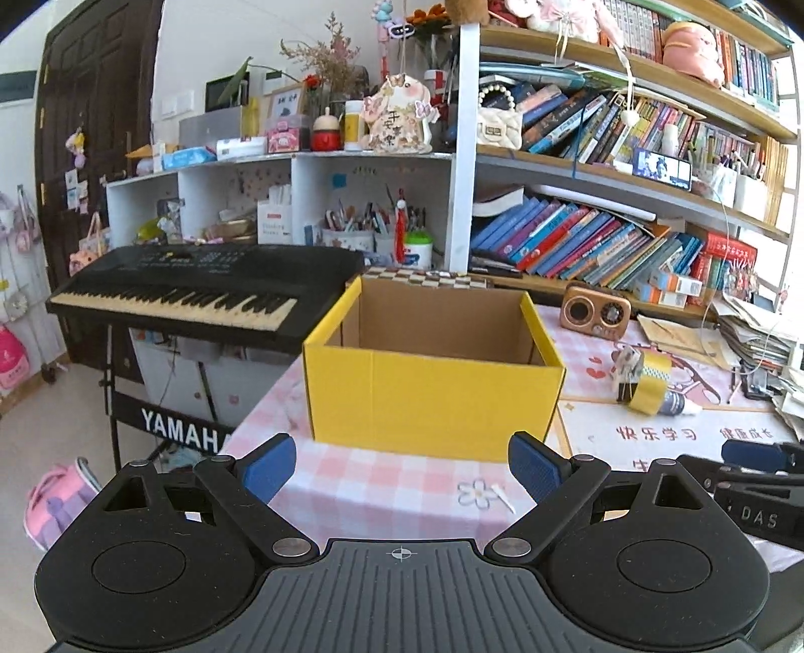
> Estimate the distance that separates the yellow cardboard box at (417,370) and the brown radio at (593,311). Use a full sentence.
Taking depth into account, the yellow cardboard box at (417,370) and the brown radio at (593,311) are 475 mm apart.
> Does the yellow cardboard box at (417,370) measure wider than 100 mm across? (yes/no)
Yes.
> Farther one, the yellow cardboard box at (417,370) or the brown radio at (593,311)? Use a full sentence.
Between the yellow cardboard box at (417,370) and the brown radio at (593,311), the more distant from the lens is the brown radio.
